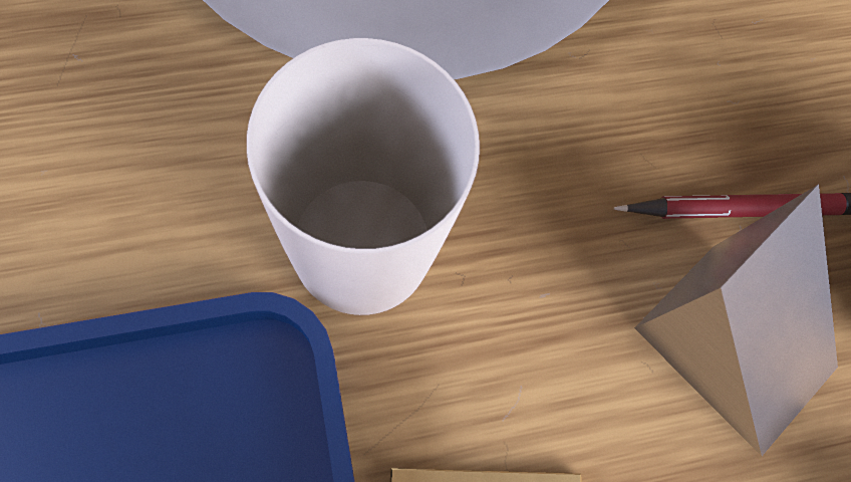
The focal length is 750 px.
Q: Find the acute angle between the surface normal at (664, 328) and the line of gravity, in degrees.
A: Approximately 90 deg.
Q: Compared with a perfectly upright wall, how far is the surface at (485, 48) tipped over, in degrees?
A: Approximately 71 deg.
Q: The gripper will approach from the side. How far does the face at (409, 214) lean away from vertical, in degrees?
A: Approximately 90 deg.
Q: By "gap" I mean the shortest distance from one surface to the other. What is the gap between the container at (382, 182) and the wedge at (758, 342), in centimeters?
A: Approximately 9.8 centimeters.
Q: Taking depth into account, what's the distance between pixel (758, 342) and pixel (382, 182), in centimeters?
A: Approximately 17.6 centimeters.
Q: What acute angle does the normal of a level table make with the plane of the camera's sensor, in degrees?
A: Approximately 73 deg.
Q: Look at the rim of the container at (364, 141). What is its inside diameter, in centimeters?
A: Approximately 7.0 centimeters.
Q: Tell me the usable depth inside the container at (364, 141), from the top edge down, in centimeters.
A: Approximately 11.9 centimeters.
